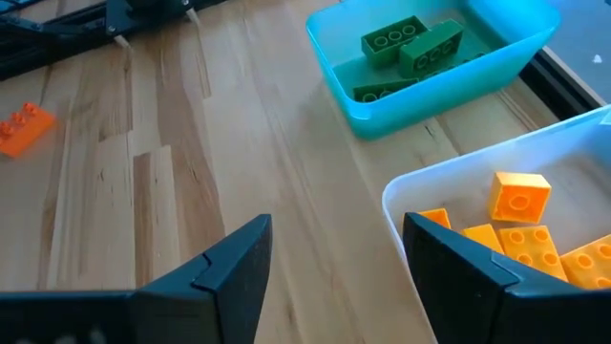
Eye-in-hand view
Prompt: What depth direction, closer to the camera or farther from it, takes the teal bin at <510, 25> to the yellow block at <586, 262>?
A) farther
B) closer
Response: B) closer

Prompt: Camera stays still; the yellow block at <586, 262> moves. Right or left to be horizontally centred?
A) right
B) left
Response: B) left

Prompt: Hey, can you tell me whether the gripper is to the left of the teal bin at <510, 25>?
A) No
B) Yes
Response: B) Yes

